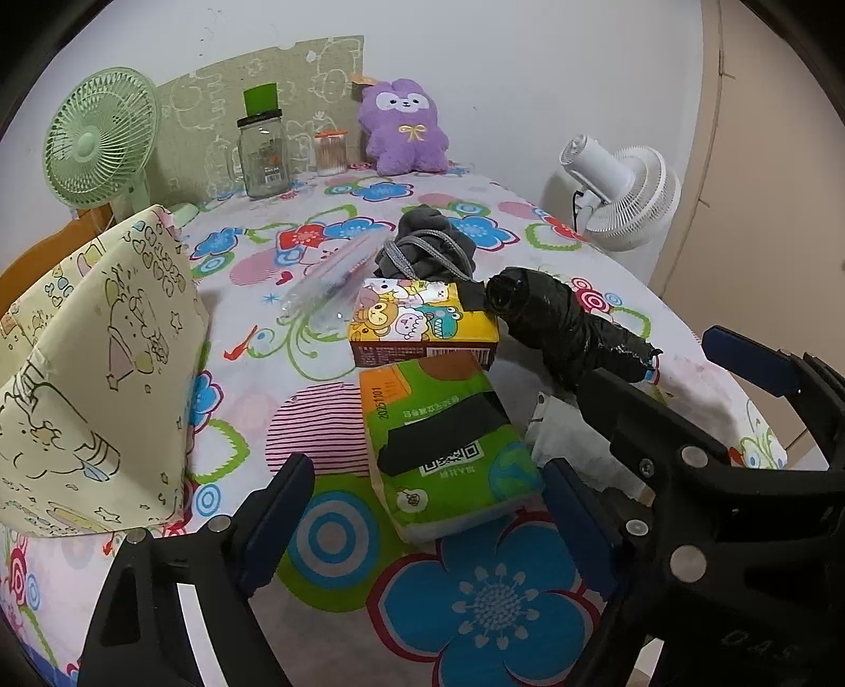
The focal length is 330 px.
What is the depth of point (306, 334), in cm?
18.6
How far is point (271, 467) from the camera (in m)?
0.13
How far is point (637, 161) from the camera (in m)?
0.49
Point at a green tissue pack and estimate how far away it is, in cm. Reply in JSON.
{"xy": [449, 444], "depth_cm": 11.2}
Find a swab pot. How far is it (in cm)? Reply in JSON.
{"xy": [330, 154], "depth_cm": 44.0}
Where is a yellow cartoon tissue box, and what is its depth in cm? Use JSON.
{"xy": [422, 322], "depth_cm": 15.6}
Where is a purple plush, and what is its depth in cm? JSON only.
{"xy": [403, 129], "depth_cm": 40.7}
